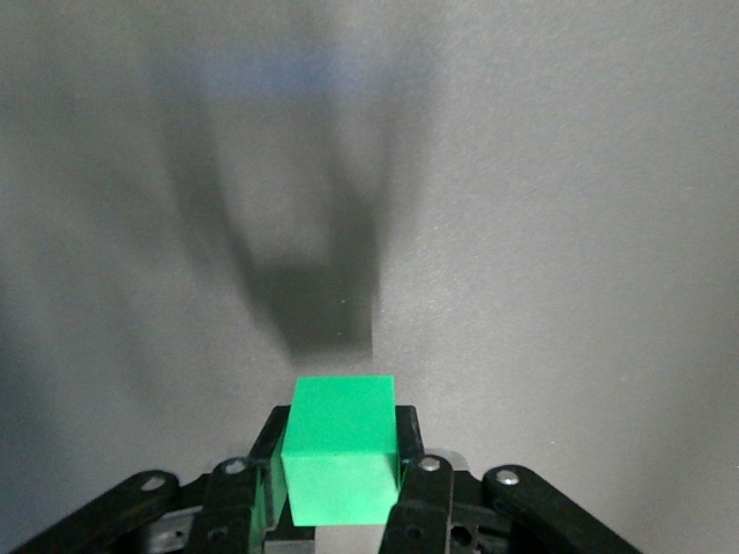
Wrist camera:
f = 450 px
**Question:** Is the point at column 589, row 182 less than 20 inches from the camera? True or false?
**Answer:** True.

**Question:** What's the camera's distance to the point at column 467, row 89?
**Answer:** 5.8 inches.

**Question:** Locate a green cube and estimate the distance from the camera (inches).
**Answer:** column 341, row 448, 5.0 inches

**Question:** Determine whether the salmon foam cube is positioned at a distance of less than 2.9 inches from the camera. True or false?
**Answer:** No salmon foam cube visible.

